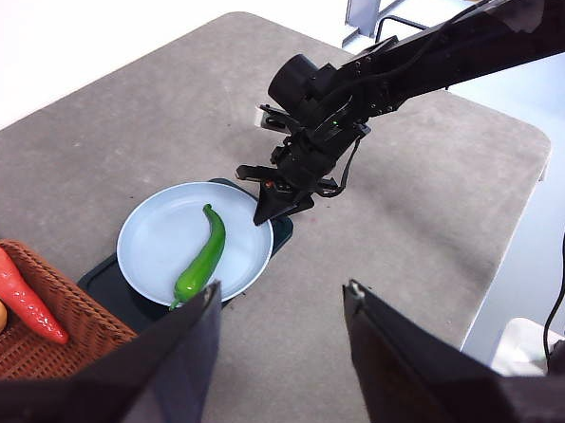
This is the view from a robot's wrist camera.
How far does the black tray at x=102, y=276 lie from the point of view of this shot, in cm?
55.9 centimetres.
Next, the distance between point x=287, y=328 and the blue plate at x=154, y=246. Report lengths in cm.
21.5 centimetres.
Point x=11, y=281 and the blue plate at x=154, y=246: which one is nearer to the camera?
Point x=11, y=281.
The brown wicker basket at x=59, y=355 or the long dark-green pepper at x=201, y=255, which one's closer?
The brown wicker basket.
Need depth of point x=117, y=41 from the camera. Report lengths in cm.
85.6 centimetres.
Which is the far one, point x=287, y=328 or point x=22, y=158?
Point x=22, y=158.
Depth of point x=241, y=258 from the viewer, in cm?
58.4 centimetres.
